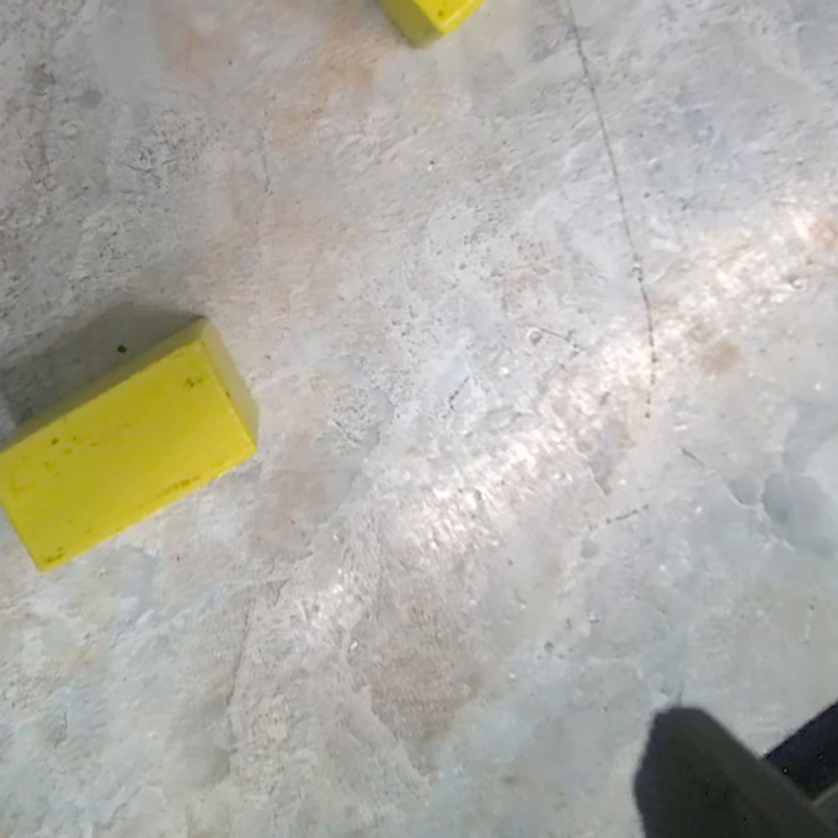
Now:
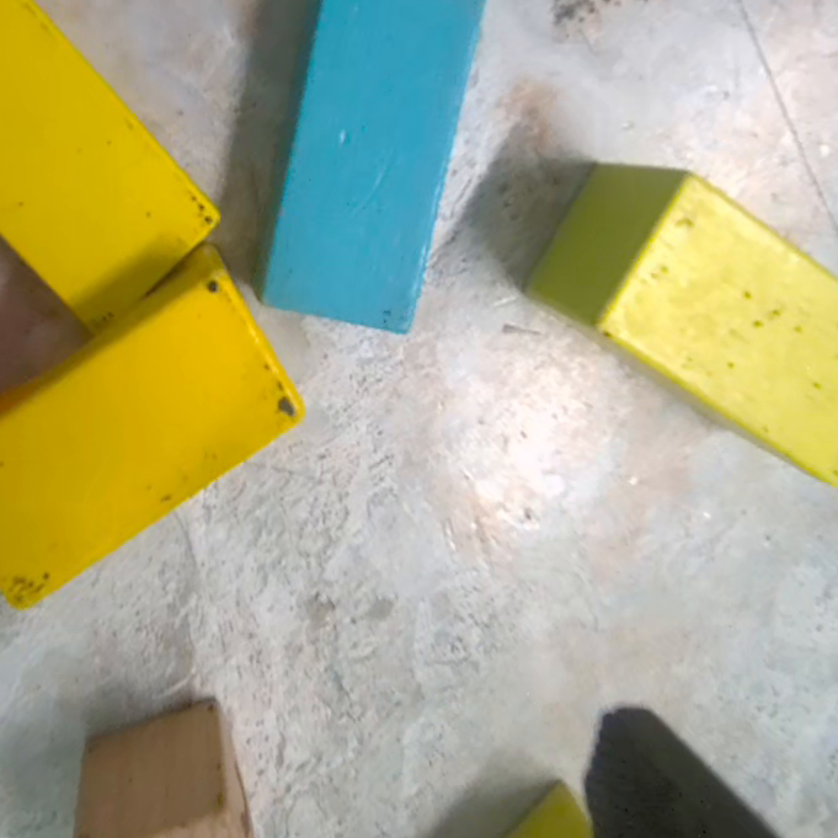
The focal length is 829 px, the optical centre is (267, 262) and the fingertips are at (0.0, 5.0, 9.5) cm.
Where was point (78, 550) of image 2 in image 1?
out of view
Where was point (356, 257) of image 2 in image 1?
out of view
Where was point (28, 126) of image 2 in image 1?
out of view
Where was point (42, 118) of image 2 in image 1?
out of view
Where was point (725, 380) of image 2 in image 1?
out of view
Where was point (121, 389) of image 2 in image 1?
out of view
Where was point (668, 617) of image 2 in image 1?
[330, 202]
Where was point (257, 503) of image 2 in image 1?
out of view
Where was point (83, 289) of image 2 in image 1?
out of view
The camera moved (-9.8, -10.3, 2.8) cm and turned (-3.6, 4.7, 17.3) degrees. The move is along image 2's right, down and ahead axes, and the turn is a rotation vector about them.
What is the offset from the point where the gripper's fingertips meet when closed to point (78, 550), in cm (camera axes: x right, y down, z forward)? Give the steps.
Same point in image 1: out of view, so can't triangulate
Estimated depth ≈ 13.6 cm
Right of the camera ≈ -3.1 cm
Down from the camera ≈ 4.4 cm
From the fingertips = (right, down, depth) - fingertips = (-3.1, 4.4, 13.6) - (0.0, 5.0, 9.5) = (-3.1, -0.6, 4.1) cm
Between the fingers? no
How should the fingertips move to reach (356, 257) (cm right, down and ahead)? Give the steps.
Same point in image 1: out of view, so can't triangulate
Estimated depth ≈ 14.7 cm
Right of the camera = (x - centre x) · depth / focal length = (356 - 267) · 14.7 / 829 = 1.6 cm
Down from the camera = (y - centre y) · depth / focal length = (257 - 262) · 14.7 / 829 = -0.1 cm
From the fingertips = (right, down, depth) - fingertips = (1.6, -0.1, 14.7) - (0.0, 5.0, 9.5) = (1.6, -5.1, 5.2) cm
Between the fingers? no
